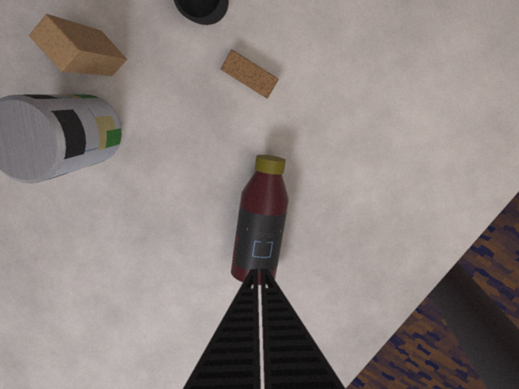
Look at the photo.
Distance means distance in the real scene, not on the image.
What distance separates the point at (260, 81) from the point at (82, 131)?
17.2 cm.
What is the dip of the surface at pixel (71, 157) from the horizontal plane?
90°.
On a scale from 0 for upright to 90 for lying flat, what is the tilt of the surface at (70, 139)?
0°.
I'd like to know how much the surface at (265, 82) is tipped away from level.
0°.
